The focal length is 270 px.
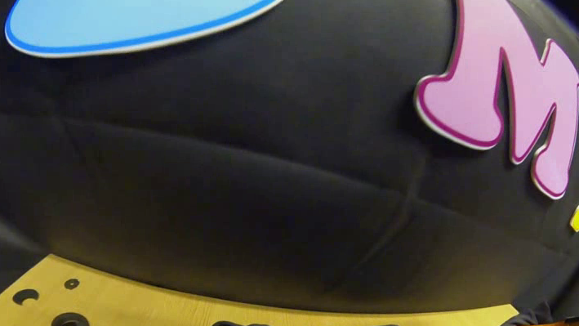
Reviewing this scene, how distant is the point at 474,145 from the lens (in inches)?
8.30

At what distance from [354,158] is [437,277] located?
0.847 feet

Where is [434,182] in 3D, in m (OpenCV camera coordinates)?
(0.142, 0.014, 0.229)

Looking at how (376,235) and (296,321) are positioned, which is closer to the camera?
(376,235)

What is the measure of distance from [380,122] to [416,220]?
12.5 centimetres

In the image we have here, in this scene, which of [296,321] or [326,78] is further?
[296,321]

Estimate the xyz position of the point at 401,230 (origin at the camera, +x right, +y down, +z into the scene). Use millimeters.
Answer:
(121, 75, 251)

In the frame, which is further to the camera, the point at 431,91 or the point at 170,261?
the point at 170,261

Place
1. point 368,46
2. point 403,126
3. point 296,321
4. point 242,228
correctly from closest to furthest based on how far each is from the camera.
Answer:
point 368,46 → point 403,126 → point 242,228 → point 296,321

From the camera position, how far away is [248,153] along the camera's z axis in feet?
0.678

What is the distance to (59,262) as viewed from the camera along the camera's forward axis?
27.4cm

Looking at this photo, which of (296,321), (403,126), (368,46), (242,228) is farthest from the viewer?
(296,321)

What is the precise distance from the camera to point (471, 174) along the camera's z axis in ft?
0.744

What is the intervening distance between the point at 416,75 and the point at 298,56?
9.7 centimetres

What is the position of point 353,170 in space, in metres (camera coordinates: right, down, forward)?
(0.054, 0.006, 0.219)

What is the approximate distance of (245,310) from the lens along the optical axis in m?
0.307

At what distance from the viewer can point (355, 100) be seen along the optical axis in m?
0.195

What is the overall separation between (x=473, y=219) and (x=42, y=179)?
0.498m

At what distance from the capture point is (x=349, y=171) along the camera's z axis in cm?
22.0

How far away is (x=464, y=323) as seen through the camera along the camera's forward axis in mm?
350

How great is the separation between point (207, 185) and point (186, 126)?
2.44 inches

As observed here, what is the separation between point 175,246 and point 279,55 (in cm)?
23.5

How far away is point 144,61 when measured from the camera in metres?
0.166
